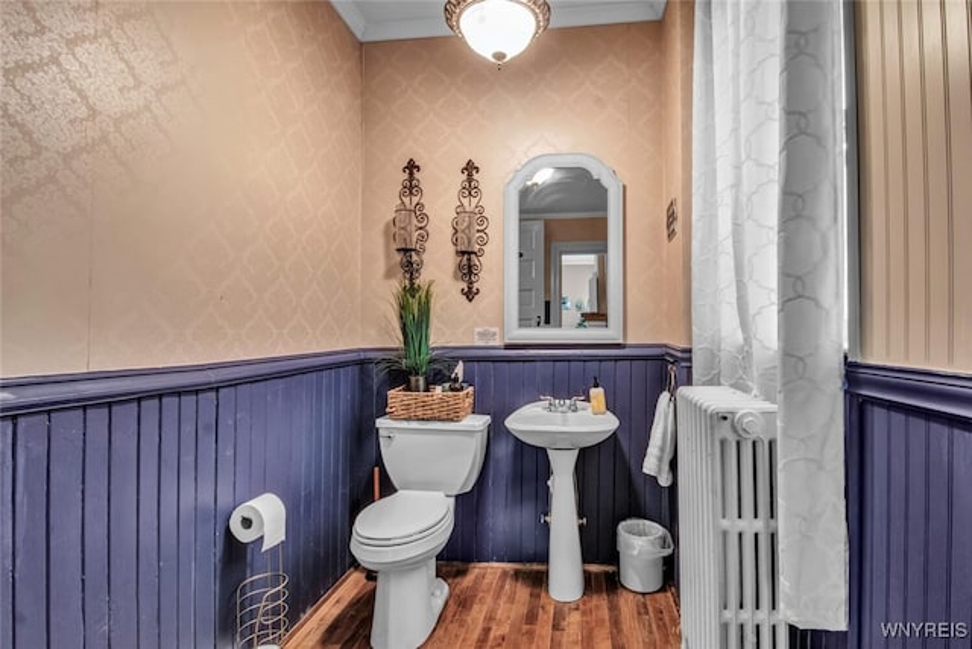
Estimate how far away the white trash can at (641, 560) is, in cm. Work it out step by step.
Edge pixels: (644, 518), (644, 594)
True size ≈ 33.8 cm
Apparent size = 594 - 518 = 76 px
Focal length ≈ 490 px
Distance = focal length × true size / apparent size = 490 × 33.8 / 76 = 217.9 cm
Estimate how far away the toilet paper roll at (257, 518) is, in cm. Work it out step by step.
Edge pixels: (263, 493), (263, 552)
True size ≈ 18.6 cm
Apparent size = 552 - 493 = 59 px
Distance = focal length × true size / apparent size = 490 × 18.6 / 59 = 154.5 cm
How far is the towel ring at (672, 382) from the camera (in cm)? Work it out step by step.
Edge pixels: (672, 362), (672, 397)
True size ≈ 15.3 cm
Apparent size = 397 - 362 = 35 px
Distance = focal length × true size / apparent size = 490 × 15.3 / 35 = 214.2 cm
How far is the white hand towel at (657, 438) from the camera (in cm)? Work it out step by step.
Edge pixels: (666, 389), (659, 485)
True size ≈ 39.6 cm
Apparent size = √((666 - 659)² + (485 - 389)²) = 96 px
Distance = focal length × true size / apparent size = 490 × 39.6 / 96 = 202.1 cm
